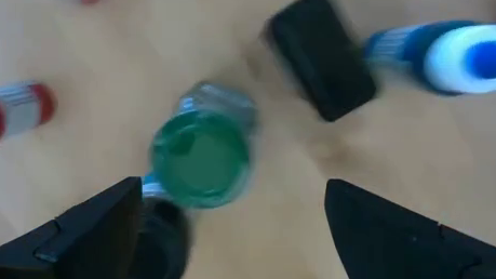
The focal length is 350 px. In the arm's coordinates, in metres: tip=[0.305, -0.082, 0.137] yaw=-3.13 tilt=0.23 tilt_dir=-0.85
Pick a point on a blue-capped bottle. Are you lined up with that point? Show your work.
Blue-capped bottle: pixel (456, 54)
Spot straight below the gripper: (237, 161)
Gap right in the image ≈ 0.088 m
Gap up in the image ≈ 0.044 m
Image right, in the arm's axes = (cos(yaw), sin(yaw)) = (cos(-3.13), sin(-3.13)) = (-1.000, -0.012)
Image up, in the arm's axes = (-sin(yaw), cos(yaw)) = (0.012, -1.000)
Move = gap right * image right + gap up * image up = 0.088 * (-1.000, -0.012) + 0.044 * (0.012, -1.000) = (-0.087, -0.045) m
Goal = tip + move = (0.305, -0.082) + (-0.087, -0.045) = (0.218, -0.127) m
Length of the move = sqrt((-0.087)^2 + (-0.045)^2) = 0.098 m
Lined up (within 0.02 m)? 0.098 >= 0.02, so no
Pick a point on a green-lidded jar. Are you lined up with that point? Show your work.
Green-lidded jar: pixel (202, 155)
Spot straight below the gripper: (237, 161)
Gap right in the image ≈ -0.015 m
Gap up in the image ≈ 0.002 m
Image right, in the arm's axes = (cos(yaw), sin(yaw)) = (cos(-3.13), sin(-3.13)) = (-1.000, -0.012)
Image up, in the arm's axes = (-sin(yaw), cos(yaw)) = (0.012, -1.000)
Move = gap right * image right + gap up * image up = -0.015 * (-1.000, -0.012) + 0.002 * (0.012, -1.000) = (0.015, -0.002) m
Goal = tip + move = (0.305, -0.082) + (0.015, -0.002) = (0.320, -0.084) m
Length of the move = sqrt(0.015^2 + (-0.002)^2) = 0.015 m
Lined up (within 0.02 m)? 0.015 < 0.02, so yes
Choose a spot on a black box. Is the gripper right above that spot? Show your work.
Black box: pixel (321, 54)
Spot straight below the gripper: (237, 161)
Gap right in the image ≈ 0.036 m
Gap up in the image ≈ 0.045 m
Image right, in the arm's axes = (cos(yaw), sin(yaw)) = (cos(-3.13), sin(-3.13)) = (-1.000, -0.012)
Image up, in the arm's axes = (-sin(yaw), cos(yaw)) = (0.012, -1.000)
Move = gap right * image right + gap up * image up = 0.036 * (-1.000, -0.012) + 0.045 * (0.012, -1.000) = (-0.035, -0.045) m
Goal = tip + move = (0.305, -0.082) + (-0.035, -0.045) = (0.270, -0.127) m
Length of the move = sqrt((-0.035)^2 + (-0.045)^2) = 0.057 m
Lined up (within 0.02 m)? 0.057 >= 0.02, so no
